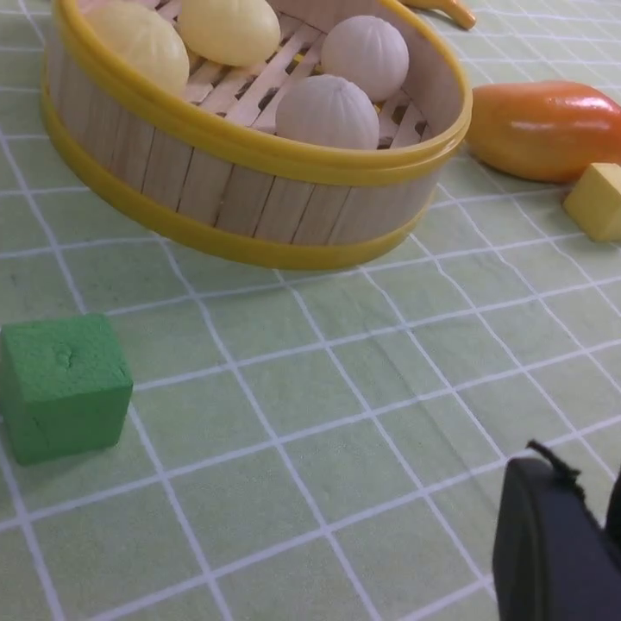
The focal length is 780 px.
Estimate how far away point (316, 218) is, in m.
0.355
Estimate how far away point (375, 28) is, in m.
0.446
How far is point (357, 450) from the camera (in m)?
0.307
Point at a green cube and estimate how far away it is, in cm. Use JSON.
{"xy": [65, 380], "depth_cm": 24.7}
